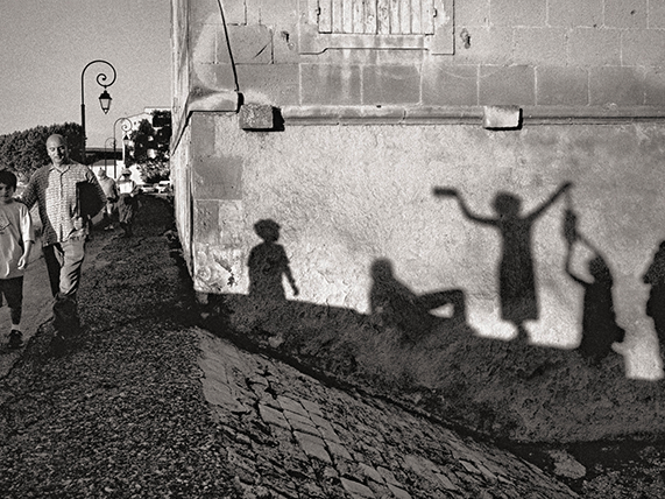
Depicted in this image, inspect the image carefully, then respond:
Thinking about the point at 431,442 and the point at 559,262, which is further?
the point at 559,262

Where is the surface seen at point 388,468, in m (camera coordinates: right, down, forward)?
(0.37, 1.45, 4.60)

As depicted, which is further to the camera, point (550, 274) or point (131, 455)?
point (550, 274)

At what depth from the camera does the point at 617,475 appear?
6.52 m

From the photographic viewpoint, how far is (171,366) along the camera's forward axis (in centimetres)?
501

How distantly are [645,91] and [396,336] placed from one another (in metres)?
3.46

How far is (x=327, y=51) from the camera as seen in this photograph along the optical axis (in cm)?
654

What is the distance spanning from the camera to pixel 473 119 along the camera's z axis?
667 cm

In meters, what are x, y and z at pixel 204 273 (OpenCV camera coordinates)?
(-1.19, 0.22, 6.42)

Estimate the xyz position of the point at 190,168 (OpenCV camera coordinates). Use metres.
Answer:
(-1.36, -0.77, 6.59)

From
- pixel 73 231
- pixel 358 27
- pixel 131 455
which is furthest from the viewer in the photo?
pixel 358 27

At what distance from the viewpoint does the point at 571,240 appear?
6.78 meters

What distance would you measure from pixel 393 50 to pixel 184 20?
2.14 meters

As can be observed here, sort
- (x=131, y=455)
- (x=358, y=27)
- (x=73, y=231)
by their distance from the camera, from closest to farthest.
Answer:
(x=131, y=455), (x=73, y=231), (x=358, y=27)

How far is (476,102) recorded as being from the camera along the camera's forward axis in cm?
673

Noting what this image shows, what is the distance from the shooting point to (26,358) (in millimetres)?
5415

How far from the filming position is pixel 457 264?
6.70m

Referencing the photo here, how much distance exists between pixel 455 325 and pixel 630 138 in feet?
8.34

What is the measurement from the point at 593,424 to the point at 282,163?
393cm

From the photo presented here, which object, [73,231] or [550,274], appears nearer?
[73,231]

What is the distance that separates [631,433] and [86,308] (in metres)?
5.52

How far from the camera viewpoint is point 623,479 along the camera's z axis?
21.3 feet

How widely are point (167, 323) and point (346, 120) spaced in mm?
2504
